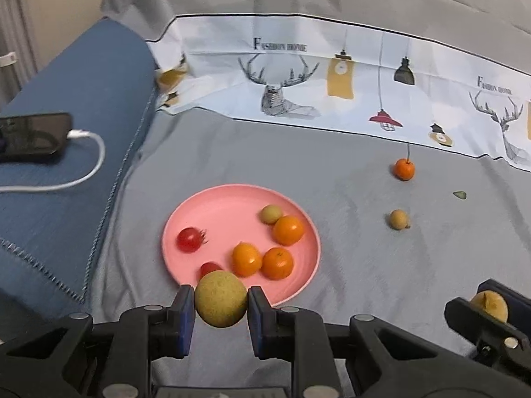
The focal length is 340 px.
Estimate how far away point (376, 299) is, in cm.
39.1
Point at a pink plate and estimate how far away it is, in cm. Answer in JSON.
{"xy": [223, 203], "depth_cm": 48.4}
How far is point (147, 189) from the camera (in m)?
0.484
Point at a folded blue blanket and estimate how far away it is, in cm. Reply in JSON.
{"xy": [48, 198], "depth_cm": 31.3}
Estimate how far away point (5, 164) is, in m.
0.311
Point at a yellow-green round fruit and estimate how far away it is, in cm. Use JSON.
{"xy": [221, 299], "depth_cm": 12.8}
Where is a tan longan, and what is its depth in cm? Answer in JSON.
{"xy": [271, 214], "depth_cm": 45.9}
